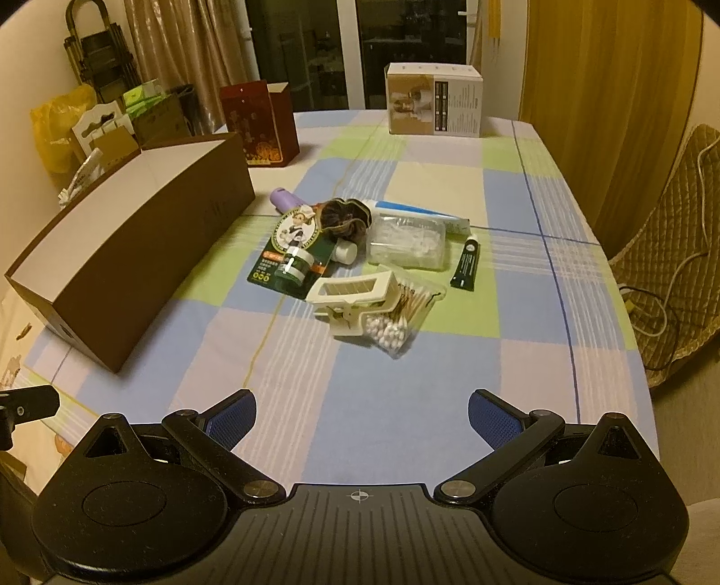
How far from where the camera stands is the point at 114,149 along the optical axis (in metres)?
0.938

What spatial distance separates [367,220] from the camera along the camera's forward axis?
0.360 meters

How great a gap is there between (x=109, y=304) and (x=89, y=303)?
0.027m

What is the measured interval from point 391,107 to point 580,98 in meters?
0.489

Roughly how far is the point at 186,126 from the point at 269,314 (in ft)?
4.640

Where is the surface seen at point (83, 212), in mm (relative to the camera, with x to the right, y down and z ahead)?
(-450, -161, 405)

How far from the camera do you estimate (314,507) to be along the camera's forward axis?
52 millimetres

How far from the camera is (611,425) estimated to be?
0.217ft

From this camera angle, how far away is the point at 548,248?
0.368 metres

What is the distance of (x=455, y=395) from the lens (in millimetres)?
265

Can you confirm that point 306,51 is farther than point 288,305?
Yes

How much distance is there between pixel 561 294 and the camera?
12.58 inches

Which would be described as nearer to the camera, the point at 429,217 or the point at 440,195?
the point at 429,217

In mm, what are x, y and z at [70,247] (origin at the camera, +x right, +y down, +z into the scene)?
(-457, -99, 389)

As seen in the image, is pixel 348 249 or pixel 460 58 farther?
pixel 460 58

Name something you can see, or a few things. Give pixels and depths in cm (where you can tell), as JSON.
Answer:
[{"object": "clear plastic case", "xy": [407, 240]}, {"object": "purple cylinder", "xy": [285, 199], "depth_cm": 44.0}, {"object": "small black tube", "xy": [467, 263], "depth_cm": 34.9}, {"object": "small green bottle", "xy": [290, 258], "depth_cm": 33.7}, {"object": "cream plastic clip", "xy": [356, 299], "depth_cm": 29.0}, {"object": "dark brown hair scrunchie", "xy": [344, 218], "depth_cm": 36.0}]

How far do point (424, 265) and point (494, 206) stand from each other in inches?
6.87

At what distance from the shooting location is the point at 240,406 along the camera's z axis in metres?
0.110
